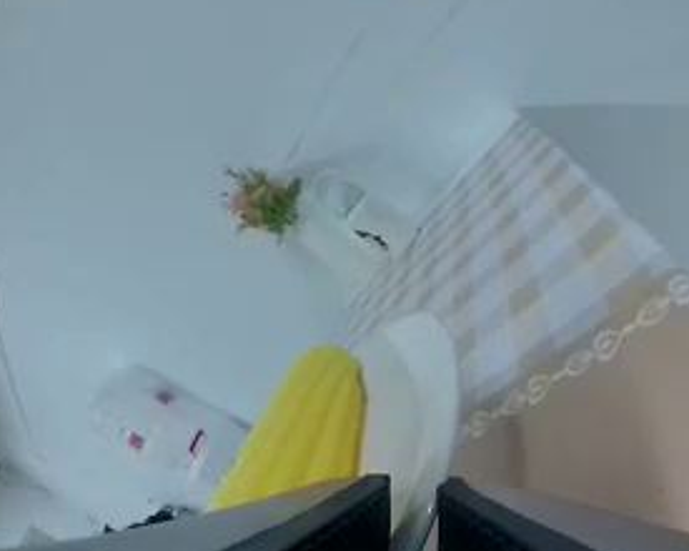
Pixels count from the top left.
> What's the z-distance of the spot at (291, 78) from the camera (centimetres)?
71.3
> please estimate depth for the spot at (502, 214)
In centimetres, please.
39.2
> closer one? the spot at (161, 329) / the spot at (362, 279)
spot at (362, 279)
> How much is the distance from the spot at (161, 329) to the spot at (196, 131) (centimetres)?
72.8
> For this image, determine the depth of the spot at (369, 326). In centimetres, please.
61.6
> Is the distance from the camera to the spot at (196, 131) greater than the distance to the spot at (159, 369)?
nope
